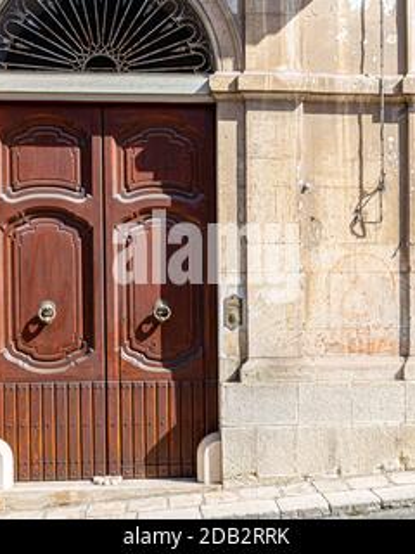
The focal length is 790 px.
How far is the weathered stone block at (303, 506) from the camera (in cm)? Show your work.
Opposite edges: (278, 507), (328, 504)
Physical size ≈ 36.7 cm
Size in the image = √((328 − 278)² + (507 − 504)²) = 50 px
Distance from the camera = focal length × physical size / size in the image = 790 × 36.7 / 50 = 579.9 cm
